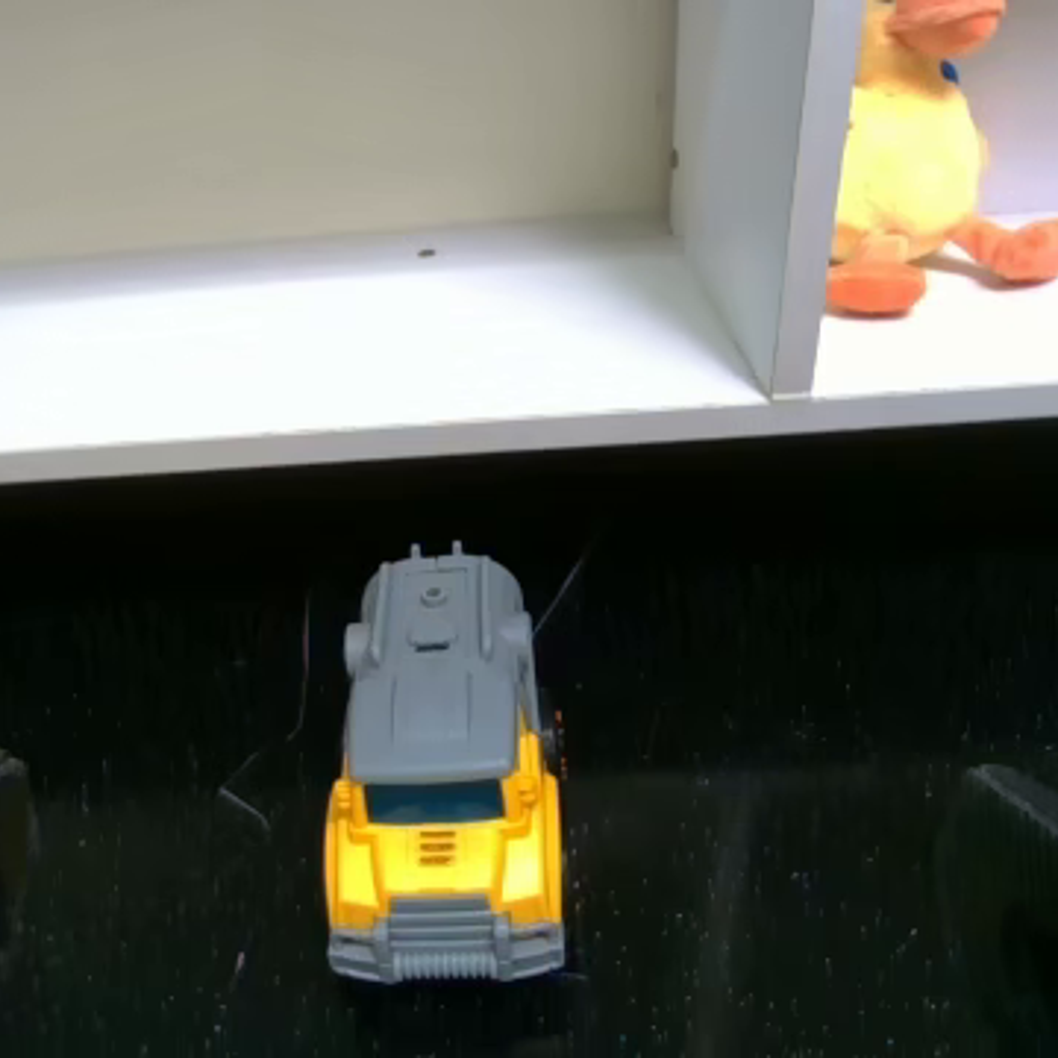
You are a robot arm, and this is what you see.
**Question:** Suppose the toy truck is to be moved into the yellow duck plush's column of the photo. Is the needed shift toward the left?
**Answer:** no

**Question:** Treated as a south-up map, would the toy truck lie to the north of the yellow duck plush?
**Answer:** yes

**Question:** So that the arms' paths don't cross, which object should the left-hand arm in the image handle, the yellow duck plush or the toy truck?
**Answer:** the toy truck

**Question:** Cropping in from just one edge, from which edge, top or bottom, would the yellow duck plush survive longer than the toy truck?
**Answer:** bottom

